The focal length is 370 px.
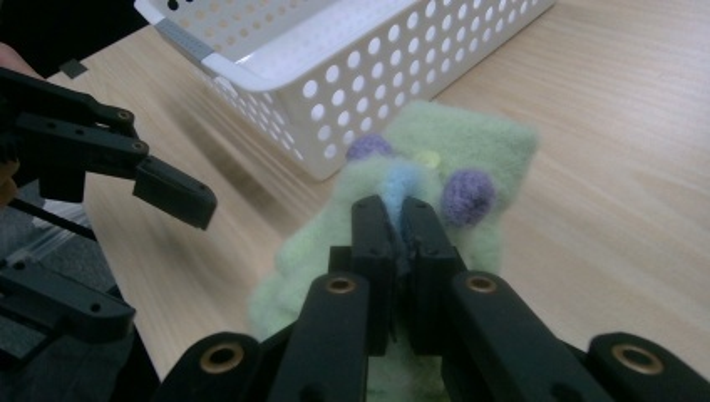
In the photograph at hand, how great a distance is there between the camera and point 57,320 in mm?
124

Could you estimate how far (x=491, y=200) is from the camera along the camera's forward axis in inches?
3.86

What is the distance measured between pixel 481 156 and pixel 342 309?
2.71 inches

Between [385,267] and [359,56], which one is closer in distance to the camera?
[385,267]

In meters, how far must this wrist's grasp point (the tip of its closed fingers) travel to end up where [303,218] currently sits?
0.121

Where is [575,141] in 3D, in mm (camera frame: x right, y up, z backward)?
(132, 35, -216)

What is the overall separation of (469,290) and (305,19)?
1.252 feet

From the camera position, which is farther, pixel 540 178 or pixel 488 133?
pixel 540 178

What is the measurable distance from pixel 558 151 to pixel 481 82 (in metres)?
0.080

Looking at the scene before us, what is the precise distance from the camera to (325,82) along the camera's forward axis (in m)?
0.186

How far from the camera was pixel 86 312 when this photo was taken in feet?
0.402

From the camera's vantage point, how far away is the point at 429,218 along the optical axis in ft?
0.283

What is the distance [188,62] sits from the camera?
0.372m

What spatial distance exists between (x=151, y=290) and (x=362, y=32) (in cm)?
19.1

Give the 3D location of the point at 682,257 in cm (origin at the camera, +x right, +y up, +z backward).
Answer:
(15.1, -2.6, -16.6)

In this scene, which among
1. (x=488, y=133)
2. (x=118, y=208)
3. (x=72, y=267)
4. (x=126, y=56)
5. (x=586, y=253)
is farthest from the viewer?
(x=72, y=267)

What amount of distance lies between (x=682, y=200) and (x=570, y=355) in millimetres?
190

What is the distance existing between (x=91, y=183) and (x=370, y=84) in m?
0.242

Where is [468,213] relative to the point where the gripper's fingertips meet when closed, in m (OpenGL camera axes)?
(0.021, 0.003, 0.015)

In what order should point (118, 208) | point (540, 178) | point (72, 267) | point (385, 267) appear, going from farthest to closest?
1. point (72, 267)
2. point (118, 208)
3. point (540, 178)
4. point (385, 267)

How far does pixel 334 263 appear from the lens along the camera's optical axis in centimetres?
8.3

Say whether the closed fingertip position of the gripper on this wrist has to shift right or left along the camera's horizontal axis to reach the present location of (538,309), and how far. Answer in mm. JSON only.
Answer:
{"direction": "right", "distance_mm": 76}

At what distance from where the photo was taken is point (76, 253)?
1.114 metres

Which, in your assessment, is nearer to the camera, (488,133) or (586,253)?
(488,133)

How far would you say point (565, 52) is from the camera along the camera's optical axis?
0.265 m

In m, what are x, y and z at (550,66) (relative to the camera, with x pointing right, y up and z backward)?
(0.140, 0.097, -0.259)

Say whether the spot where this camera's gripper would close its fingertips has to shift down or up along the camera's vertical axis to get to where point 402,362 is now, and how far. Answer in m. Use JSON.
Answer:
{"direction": "down", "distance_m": 0.032}
